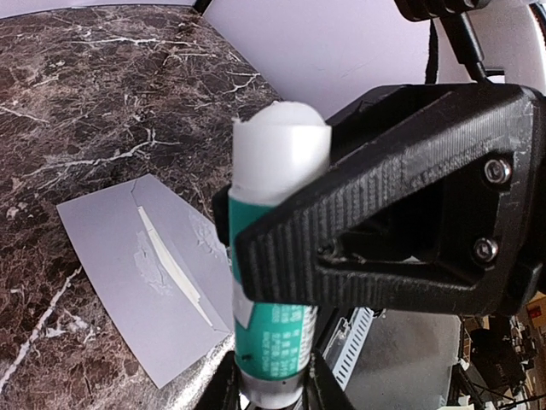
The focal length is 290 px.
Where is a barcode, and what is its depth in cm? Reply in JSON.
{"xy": [310, 315], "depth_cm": 7.4}
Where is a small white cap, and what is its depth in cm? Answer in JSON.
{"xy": [281, 149], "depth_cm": 5.8}
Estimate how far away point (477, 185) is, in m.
0.060
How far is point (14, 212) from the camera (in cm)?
22.7
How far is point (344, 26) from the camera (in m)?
0.587
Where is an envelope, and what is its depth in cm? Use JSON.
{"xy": [152, 255], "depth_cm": 30.6}
